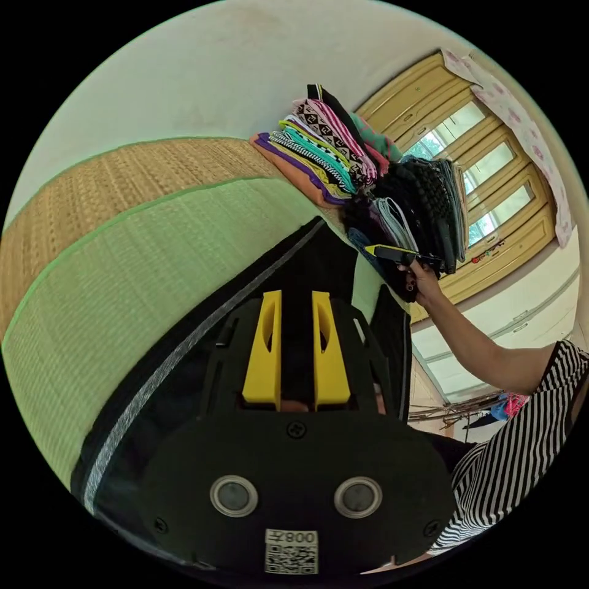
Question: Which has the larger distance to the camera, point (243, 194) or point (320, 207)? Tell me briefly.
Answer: Between point (243, 194) and point (320, 207), the greater distance from the camera belongs to point (320, 207).

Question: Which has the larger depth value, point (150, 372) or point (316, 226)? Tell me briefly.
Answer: Of point (150, 372) and point (316, 226), the more distant from the viewpoint is point (316, 226).

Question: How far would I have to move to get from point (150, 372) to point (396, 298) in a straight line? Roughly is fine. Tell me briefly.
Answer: The 3D distance between point (150, 372) and point (396, 298) comes to 28 inches.

